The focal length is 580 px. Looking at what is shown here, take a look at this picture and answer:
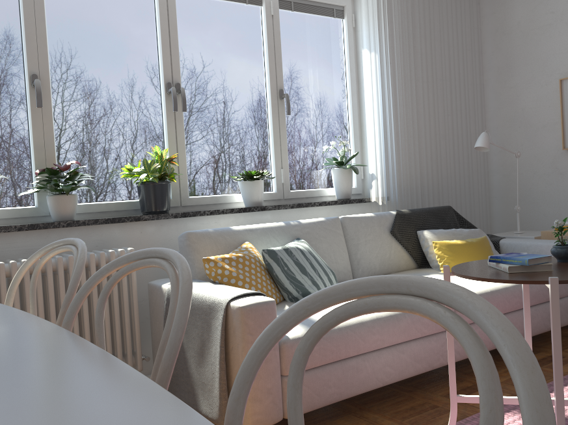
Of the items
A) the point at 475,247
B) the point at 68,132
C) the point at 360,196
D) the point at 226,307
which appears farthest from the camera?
the point at 360,196

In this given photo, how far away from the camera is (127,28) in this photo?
3.36 meters

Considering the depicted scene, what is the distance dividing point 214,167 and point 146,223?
0.70m

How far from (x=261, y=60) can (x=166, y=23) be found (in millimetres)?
708

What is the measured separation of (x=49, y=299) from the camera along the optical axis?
266 cm

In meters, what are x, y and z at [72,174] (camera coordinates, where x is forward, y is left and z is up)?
(3.05, 1.12, 0.20)

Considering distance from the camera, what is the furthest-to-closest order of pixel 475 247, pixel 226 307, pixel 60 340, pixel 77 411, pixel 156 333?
pixel 475 247 > pixel 156 333 > pixel 226 307 > pixel 60 340 > pixel 77 411

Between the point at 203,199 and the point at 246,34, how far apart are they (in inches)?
45.4

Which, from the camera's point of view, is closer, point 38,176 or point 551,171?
point 38,176

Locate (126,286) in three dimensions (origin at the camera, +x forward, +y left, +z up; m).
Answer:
(2.86, 0.78, -0.37)

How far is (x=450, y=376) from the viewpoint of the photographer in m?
2.25

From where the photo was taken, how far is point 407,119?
4188mm

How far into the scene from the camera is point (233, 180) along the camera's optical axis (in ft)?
12.1

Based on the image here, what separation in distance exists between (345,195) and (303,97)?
753 mm

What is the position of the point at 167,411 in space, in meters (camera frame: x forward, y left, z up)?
(0.66, 0.13, -0.23)

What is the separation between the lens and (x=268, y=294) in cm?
275

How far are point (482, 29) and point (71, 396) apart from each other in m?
4.84

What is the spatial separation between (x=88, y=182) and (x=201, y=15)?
1285 millimetres

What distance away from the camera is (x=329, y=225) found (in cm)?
344

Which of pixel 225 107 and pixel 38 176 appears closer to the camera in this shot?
pixel 38 176

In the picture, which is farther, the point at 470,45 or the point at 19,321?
the point at 470,45

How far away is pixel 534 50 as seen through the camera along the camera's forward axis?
14.6ft

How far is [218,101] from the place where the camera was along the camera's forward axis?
369 cm
